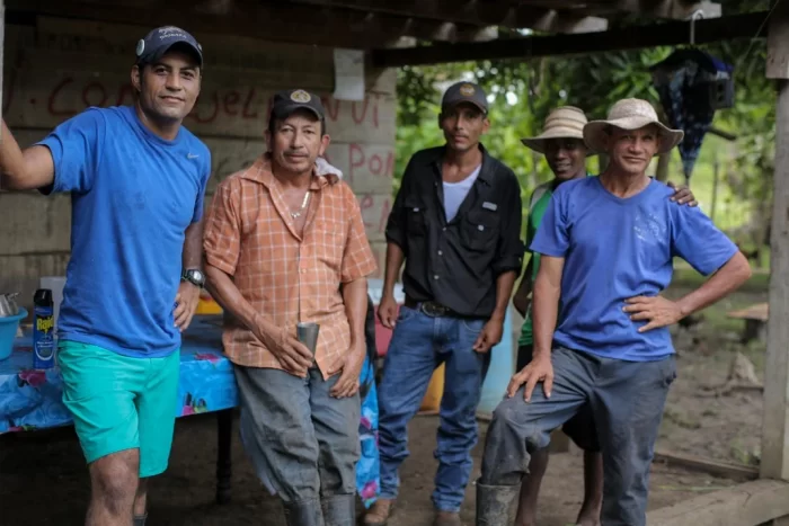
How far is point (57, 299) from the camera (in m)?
6.402
